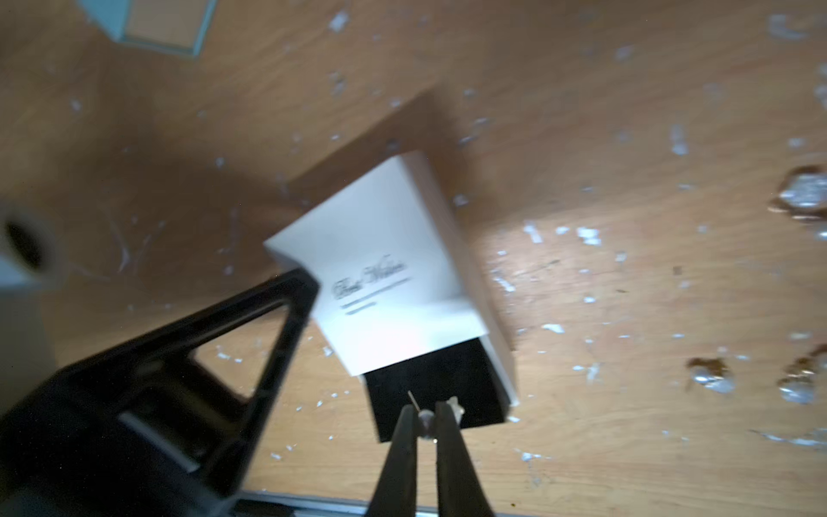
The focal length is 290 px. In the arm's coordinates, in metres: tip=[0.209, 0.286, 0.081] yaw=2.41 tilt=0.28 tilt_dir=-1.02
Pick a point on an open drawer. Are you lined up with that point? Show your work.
Open drawer: at (430, 371)
Going straight down, the gripper lands at: (450, 344)
Gap right in the picture ≈ -0.009 m
Gap up in the picture ≈ -0.018 m
Picture right, in the arm's axes = (cos(yaw), sin(yaw)) = (cos(2.41), sin(2.41)) = (-0.744, 0.668)
Picture up, in the arm's axes = (-sin(yaw), cos(yaw)) = (-0.668, -0.744)
Move = gap right · picture right + gap up · picture up = -0.009 · (-0.744, 0.668) + (-0.018) · (-0.668, -0.744) = (0.019, 0.007) m
New position = tip + move = (0.209, 0.286) + (0.019, 0.007) = (0.228, 0.293) m
Distance to move = √(0.019² + 0.007²) = 0.02025 m
Lined up (within 0.02 m)? 0.02025 ≥ 0.02, so no
